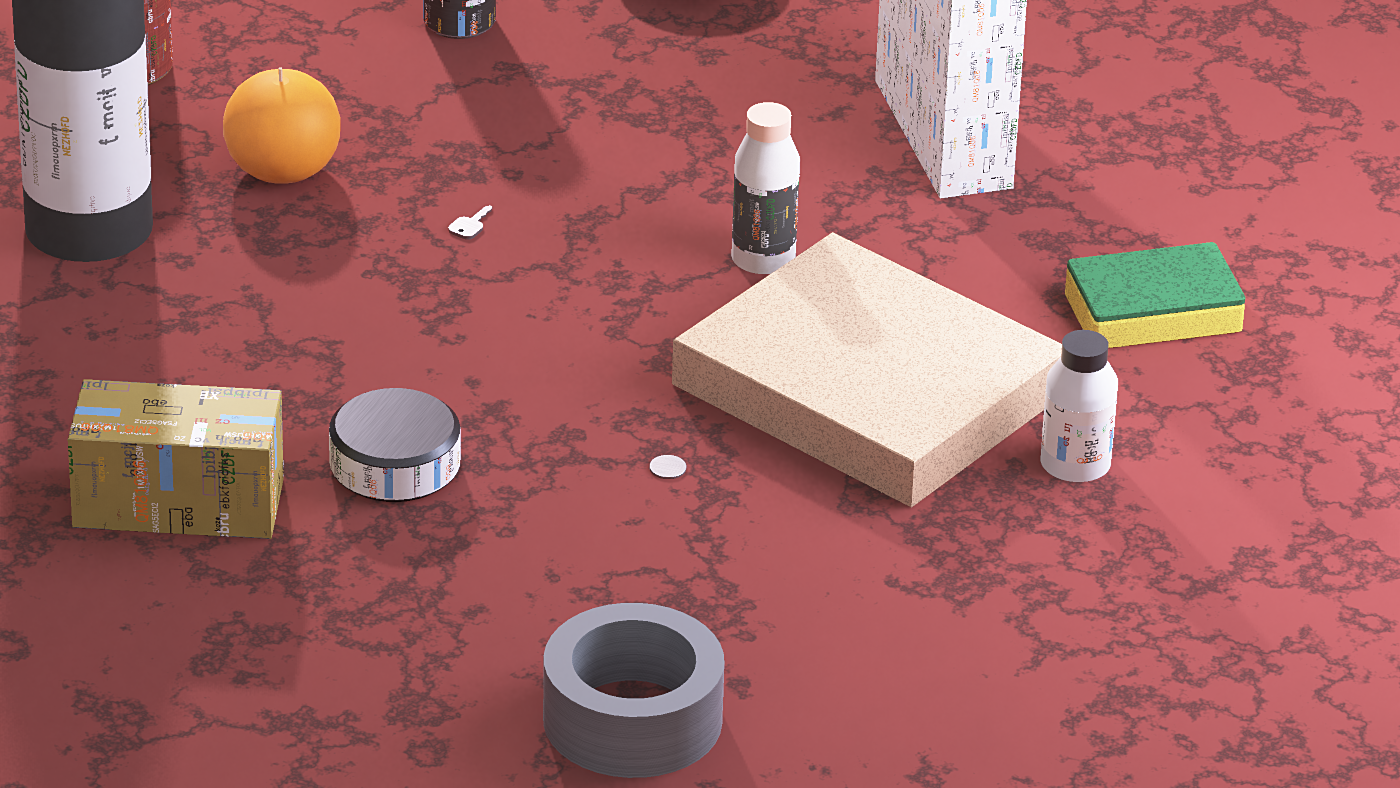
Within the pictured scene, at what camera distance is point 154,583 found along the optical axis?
345.2 cm

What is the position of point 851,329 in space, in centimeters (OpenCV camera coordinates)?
(10.1, -4.3, 362.9)

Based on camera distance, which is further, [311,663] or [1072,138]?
[1072,138]

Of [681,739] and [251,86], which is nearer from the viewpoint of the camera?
[681,739]

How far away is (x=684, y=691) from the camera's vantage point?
3.30 meters

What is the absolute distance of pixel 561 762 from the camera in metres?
3.32

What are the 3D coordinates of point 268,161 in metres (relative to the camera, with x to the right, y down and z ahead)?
(-0.299, -0.161, 3.777)

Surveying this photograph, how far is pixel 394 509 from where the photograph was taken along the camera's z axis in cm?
352.0

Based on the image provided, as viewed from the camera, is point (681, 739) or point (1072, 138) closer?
point (681, 739)

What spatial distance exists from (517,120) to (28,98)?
388mm

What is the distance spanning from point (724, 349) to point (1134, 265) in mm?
304

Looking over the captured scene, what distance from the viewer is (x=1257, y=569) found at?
349.3cm

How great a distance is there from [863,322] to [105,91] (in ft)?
1.74

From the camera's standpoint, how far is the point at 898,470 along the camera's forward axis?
11.570ft

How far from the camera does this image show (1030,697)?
338.3cm

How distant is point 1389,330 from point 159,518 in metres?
0.85

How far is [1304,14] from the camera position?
4.03 meters
